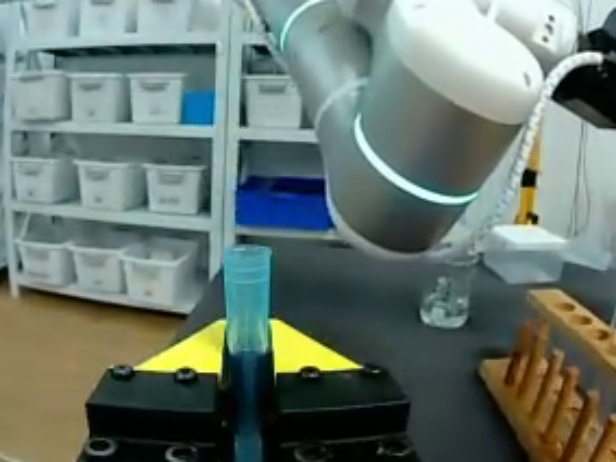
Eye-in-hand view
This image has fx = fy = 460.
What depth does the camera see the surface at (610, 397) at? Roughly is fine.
332mm, roughly.

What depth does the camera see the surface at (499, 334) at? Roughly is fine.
492mm, roughly.

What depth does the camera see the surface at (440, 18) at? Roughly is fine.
238mm, roughly.

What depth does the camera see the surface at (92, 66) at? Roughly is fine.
2291mm, roughly.

